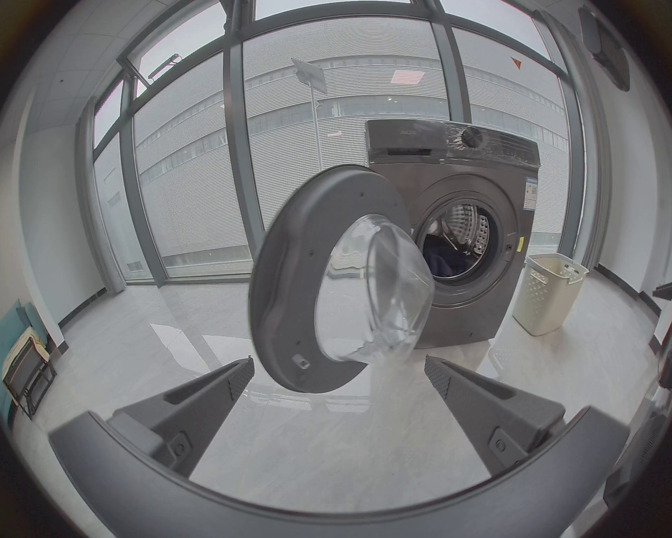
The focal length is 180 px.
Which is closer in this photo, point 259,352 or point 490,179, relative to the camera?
point 259,352

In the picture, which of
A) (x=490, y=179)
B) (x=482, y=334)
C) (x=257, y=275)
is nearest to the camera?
(x=257, y=275)

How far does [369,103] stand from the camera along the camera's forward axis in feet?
2.991

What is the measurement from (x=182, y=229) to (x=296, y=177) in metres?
1.236

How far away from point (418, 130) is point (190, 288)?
2.050 m

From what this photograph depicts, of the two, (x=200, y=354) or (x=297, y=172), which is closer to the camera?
(x=200, y=354)

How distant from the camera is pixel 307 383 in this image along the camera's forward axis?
0.257 metres

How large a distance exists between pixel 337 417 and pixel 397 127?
0.883 metres

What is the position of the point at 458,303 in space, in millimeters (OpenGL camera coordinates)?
(456, -134, -586)

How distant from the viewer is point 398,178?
44.3 cm

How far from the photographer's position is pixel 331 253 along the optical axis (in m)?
0.241

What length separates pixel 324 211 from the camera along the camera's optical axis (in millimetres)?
216

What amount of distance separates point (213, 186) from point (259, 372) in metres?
1.370

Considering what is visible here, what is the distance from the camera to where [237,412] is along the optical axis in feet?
1.683

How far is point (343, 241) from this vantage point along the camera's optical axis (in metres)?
0.250

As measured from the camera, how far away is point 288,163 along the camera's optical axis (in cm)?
112.9

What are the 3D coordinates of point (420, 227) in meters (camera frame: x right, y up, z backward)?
(0.252, 0.117, -0.500)

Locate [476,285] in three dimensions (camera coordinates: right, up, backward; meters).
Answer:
(0.507, -0.065, -0.547)

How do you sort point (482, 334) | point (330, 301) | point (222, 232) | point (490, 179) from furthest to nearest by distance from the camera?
point (222, 232)
point (482, 334)
point (490, 179)
point (330, 301)

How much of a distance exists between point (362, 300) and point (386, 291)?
5.0 cm

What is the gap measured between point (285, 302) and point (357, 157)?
3.858ft

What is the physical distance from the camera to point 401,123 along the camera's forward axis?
377 millimetres

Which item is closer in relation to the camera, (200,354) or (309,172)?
(200,354)
